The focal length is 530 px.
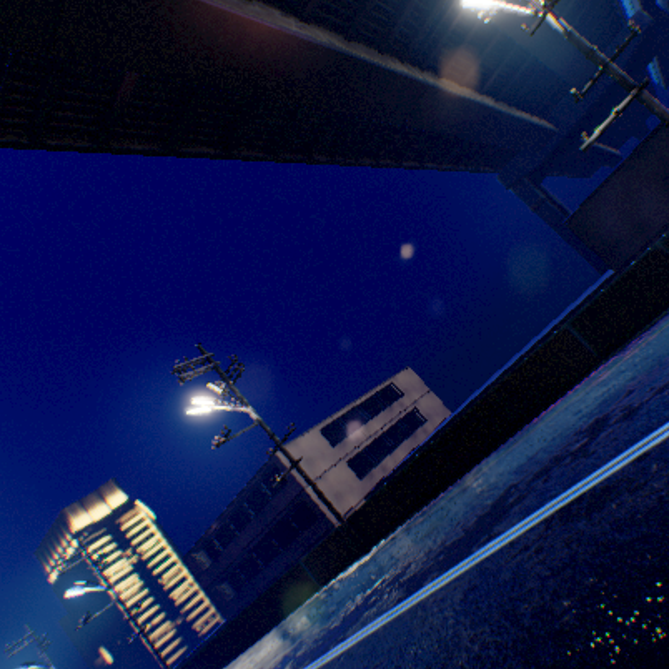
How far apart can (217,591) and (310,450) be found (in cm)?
1536

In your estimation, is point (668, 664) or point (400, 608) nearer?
point (668, 664)

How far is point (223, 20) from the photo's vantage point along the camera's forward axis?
44.6 feet

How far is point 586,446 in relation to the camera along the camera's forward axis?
24.7 feet

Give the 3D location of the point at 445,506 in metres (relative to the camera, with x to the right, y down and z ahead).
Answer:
(2.89, 4.40, 13.47)

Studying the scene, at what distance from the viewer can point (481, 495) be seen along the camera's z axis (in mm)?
10854

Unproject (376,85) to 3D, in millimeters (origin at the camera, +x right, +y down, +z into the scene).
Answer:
(1719, -9564, 20260)

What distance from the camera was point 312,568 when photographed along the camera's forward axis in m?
20.7

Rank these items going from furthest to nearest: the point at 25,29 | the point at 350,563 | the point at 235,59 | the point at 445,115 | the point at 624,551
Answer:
the point at 445,115, the point at 350,563, the point at 235,59, the point at 25,29, the point at 624,551

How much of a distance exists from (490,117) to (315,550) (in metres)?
25.3

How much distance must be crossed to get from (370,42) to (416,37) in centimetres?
247

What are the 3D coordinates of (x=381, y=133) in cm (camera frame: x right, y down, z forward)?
(257, -1037, 2725)

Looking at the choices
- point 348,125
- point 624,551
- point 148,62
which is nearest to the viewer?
point 624,551

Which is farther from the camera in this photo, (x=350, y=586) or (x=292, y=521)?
(x=292, y=521)

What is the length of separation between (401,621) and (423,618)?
835 millimetres

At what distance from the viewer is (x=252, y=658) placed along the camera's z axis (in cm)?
1931

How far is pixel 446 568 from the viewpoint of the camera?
26.6 feet

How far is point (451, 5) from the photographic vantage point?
21.7 m

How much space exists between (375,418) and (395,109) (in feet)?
85.9

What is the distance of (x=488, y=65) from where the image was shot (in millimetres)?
28918

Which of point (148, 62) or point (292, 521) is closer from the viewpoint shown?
point (148, 62)

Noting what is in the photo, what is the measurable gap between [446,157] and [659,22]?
110 ft

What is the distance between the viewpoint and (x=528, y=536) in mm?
6252
